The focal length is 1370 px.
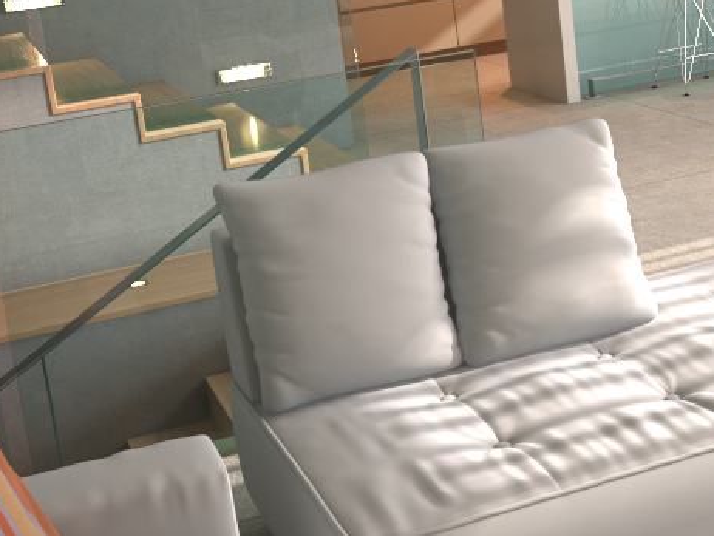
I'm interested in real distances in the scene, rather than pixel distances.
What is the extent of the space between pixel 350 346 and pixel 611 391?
22.1 inches

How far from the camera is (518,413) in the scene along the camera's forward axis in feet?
9.22

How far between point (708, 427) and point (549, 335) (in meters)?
0.56

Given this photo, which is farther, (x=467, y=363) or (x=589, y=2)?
(x=589, y=2)

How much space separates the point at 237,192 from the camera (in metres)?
2.95

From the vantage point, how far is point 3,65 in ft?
17.7

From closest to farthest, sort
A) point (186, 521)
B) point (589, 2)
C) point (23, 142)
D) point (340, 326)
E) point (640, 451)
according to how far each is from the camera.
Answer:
point (186, 521) → point (640, 451) → point (340, 326) → point (23, 142) → point (589, 2)

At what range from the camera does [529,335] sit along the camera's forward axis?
309cm

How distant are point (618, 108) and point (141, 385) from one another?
4370 mm

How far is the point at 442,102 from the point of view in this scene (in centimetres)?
371

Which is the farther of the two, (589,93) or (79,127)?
(589,93)

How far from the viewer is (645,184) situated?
5.82 m

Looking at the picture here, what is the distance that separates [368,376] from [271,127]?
0.87 metres

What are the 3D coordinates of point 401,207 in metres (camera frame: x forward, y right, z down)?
(3.02, 0.10, -0.13)

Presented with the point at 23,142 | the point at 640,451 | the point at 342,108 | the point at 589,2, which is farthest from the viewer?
the point at 589,2

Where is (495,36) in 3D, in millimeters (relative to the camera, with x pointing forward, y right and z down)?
(9599, 985, -1649)

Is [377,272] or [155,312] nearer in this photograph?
[377,272]

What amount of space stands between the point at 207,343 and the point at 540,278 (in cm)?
102

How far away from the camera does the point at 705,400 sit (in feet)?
8.97

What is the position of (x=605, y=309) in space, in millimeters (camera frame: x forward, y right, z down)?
(3125, 568, 95)

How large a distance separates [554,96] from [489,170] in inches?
191

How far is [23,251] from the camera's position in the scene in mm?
3467

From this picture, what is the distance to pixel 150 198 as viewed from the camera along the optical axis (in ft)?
11.6
